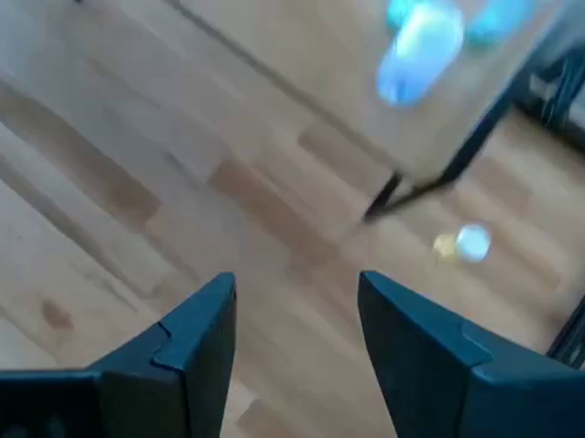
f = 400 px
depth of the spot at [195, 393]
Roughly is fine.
roughly 6 centimetres
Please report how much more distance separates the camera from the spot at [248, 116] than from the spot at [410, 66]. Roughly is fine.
roughly 19 centimetres
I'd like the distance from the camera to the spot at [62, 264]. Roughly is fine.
roughly 38 centimetres
